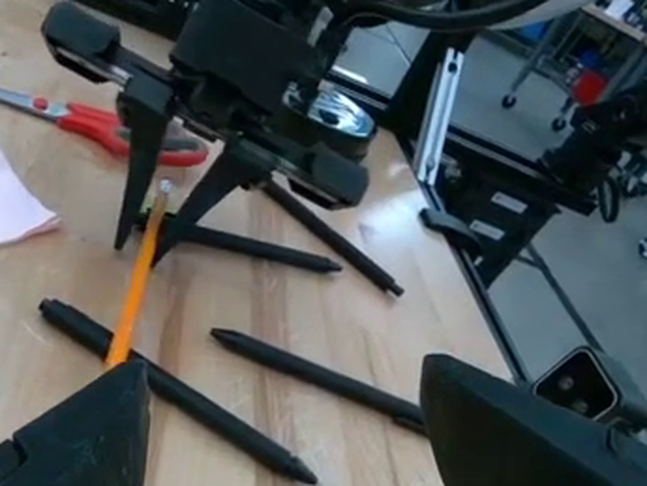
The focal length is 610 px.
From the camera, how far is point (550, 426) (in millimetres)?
80

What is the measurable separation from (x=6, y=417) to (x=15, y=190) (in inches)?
5.78

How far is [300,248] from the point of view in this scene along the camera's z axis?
41.0 centimetres

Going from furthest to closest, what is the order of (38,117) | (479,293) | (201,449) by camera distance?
(479,293) → (38,117) → (201,449)

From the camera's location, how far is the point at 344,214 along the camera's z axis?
0.482 metres

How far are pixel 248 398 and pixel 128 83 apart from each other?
0.162m

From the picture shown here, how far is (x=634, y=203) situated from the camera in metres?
4.664

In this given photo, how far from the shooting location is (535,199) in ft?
2.547

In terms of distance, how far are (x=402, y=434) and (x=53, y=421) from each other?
0.257 metres

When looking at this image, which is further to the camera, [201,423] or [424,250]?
[424,250]

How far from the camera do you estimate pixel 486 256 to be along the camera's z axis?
80.2 centimetres

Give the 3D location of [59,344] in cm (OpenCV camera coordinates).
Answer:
(-11.4, 4.3, 24.6)

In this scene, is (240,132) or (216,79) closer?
(216,79)

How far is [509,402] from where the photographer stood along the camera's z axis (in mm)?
87

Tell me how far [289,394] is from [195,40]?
0.172m

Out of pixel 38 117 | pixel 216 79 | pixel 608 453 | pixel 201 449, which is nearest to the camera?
pixel 608 453

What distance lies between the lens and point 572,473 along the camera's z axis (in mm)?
70

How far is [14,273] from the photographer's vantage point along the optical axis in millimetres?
265

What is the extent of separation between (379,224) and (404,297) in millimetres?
94

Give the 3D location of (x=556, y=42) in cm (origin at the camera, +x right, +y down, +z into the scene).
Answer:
(176.0, -154.4, 508.4)

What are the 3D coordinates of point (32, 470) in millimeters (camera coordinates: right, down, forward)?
(-32, 25, 61)

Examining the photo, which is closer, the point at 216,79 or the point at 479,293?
the point at 216,79

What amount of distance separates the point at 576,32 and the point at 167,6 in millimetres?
5016
